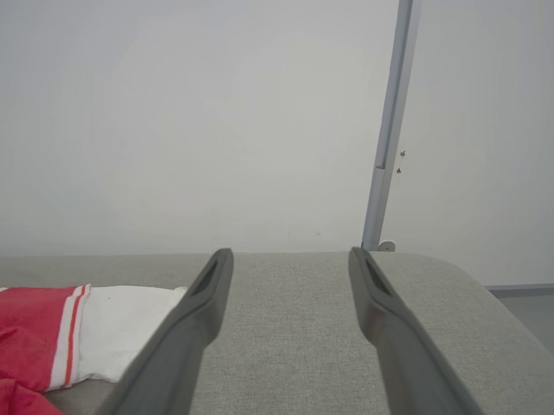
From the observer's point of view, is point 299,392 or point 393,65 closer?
point 299,392

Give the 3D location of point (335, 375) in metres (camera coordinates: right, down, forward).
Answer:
(0.054, 0.156, 0.264)

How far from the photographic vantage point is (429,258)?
1.591 feet

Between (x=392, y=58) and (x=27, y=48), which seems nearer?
(x=27, y=48)

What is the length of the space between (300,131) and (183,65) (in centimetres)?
23.1

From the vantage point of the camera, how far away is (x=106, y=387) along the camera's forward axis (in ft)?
0.822

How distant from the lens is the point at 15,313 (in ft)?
0.853

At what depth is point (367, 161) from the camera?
576 millimetres

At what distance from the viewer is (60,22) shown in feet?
1.461

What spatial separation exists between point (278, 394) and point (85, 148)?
521mm

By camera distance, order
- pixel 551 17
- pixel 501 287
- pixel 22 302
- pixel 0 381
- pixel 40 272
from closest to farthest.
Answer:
pixel 0 381, pixel 22 302, pixel 40 272, pixel 551 17, pixel 501 287

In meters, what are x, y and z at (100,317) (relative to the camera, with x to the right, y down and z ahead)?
(-0.182, 0.114, 0.296)

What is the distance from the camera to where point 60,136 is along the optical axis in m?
0.512

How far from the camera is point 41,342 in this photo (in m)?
0.252

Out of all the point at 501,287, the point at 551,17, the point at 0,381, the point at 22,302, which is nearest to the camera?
the point at 0,381

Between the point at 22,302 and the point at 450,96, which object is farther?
the point at 450,96

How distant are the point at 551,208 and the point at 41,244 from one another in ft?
3.983

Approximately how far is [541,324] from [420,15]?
93.1cm

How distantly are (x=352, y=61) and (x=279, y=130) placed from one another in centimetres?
17.6

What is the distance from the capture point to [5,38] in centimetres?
44.5

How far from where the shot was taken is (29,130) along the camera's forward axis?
0.503 meters

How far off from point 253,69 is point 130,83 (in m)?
0.212

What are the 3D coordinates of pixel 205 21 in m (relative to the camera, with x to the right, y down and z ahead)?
(-0.116, -0.304, 0.463)
